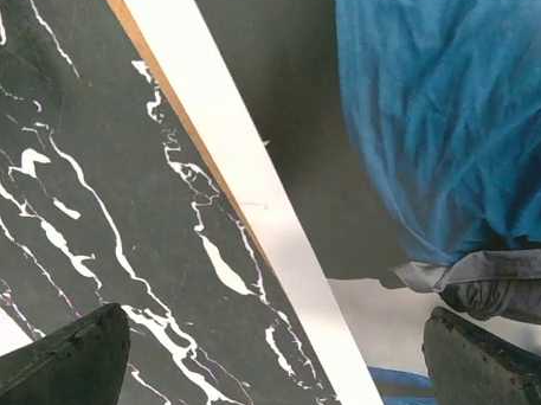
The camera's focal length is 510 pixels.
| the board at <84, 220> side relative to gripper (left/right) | left |
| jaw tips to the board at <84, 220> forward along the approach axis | 2 inches |
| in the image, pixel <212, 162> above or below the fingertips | above |
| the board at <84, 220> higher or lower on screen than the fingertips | higher |
